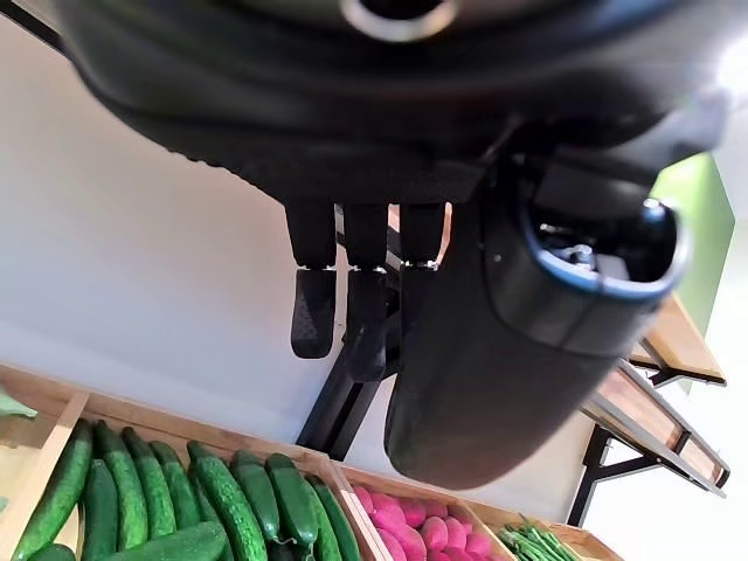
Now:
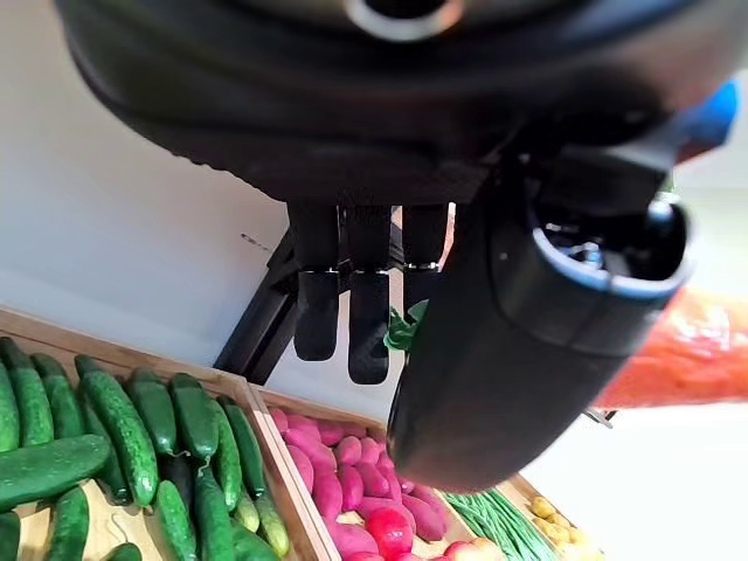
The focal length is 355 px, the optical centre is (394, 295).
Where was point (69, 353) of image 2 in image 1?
[181, 439]
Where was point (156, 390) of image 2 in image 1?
[257, 473]
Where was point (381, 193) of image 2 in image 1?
on the gripper
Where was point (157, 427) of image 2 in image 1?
[263, 512]
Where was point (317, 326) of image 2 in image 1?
moved
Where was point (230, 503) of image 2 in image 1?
out of view
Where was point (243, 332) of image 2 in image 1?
[322, 407]
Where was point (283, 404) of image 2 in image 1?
[364, 482]
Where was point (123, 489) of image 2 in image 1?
out of view
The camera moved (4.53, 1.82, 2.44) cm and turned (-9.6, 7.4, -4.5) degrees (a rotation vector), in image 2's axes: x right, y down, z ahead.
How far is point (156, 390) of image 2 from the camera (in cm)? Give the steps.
In image 1: (257, 473)
Lens distortion: small
Without the rotation = (257, 473) rotated by (9.6, -7.4, 4.5) degrees = (201, 399)
Disparity in x = 201 − 156 = 45 px
Pixels from centre = 201 − 394 = -193 px
Depth = (focal length × move right − pixels from centre × move ahead) ÷ disparity = (355 × 4.53 − (-193) × 2.44) ÷ 45 = (1608.15 − (-470.92)) ÷ 45 = 2079.07 ÷ 45 = 46.2 cm
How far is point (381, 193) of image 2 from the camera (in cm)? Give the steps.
In image 1: it moves with the camera, so can't triangulate
Depth by eye ≈ 8.3 cm
